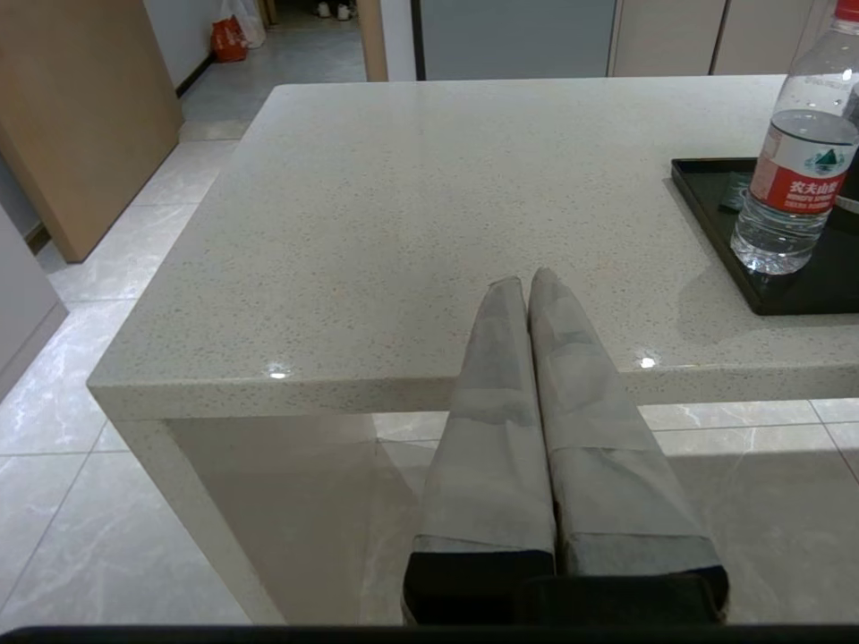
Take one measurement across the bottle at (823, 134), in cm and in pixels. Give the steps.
Real span ≈ 6.3 cm
Endpoints: (773, 115), (856, 148)
Span in pixels = √((856 − 773)² + (148 − 115)²) = 89 px
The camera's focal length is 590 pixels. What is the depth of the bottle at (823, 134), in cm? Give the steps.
Depth = focal length × real span ÷ span in pixels = 590 × 6.3 ÷ 89 = 41.8 cm
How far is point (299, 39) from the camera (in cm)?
452.3
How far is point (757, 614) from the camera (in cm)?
116.6
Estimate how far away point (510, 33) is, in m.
1.978
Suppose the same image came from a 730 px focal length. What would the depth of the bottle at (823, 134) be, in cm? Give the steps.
Depth = focal length × real span ÷ span in pixels = 730 × 6.3 ÷ 89 = 51.7 cm
